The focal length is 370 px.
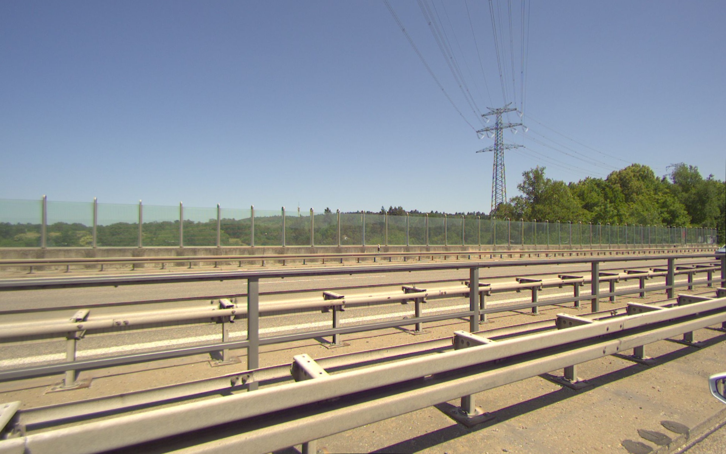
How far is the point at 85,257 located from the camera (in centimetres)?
1792

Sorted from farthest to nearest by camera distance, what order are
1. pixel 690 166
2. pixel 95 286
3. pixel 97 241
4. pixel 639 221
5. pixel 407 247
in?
pixel 690 166 → pixel 639 221 → pixel 407 247 → pixel 97 241 → pixel 95 286

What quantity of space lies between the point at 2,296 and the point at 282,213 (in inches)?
608

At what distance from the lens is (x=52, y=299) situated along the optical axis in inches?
354

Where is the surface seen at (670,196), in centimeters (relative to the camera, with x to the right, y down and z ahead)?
(4997, -518, 6102)

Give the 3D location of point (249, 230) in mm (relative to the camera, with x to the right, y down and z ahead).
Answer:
(-7258, 68, 23246)

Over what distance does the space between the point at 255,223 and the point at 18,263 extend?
441 inches

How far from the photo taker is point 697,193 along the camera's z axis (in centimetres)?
6261

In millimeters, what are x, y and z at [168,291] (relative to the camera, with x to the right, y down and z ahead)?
(-5476, 1642, 10332)

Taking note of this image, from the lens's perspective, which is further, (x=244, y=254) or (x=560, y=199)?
(x=560, y=199)

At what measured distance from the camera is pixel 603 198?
60.7 m

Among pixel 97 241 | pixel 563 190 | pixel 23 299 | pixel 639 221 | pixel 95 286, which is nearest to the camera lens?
pixel 23 299

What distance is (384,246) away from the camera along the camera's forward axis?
2809 centimetres

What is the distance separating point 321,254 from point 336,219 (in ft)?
10.2

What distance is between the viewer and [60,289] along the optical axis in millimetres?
10762

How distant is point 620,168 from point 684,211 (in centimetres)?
1401

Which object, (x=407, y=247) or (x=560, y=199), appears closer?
(x=407, y=247)

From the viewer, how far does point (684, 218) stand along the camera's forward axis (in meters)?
62.9

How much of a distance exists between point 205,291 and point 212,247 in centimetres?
1246

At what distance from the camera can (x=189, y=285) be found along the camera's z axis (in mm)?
11604

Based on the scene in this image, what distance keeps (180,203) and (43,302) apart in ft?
44.0

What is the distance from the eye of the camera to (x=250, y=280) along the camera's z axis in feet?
43.6

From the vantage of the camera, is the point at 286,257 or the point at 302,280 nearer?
the point at 302,280
